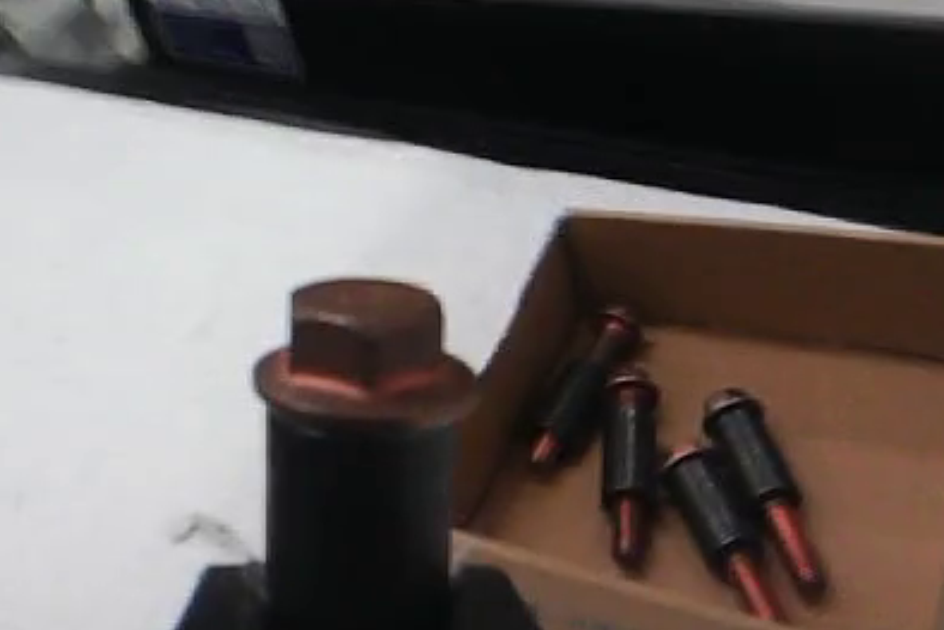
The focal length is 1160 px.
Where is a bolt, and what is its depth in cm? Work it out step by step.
Position in the image: (734, 415)
Edge pixels: (720, 391), (823, 597)
Size in pixels = sqrt((823 - 720)**2 + (597 - 391)**2) = 230 px
True size ~ 7.4 cm
Distance from the camera = focal length * true size / size in pixels = 1160 * 7.4 / 230 = 37.3 cm
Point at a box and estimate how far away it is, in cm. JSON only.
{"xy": [873, 341], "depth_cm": 38.9}
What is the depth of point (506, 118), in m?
0.59
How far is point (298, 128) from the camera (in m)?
0.64
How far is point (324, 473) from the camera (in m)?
0.10
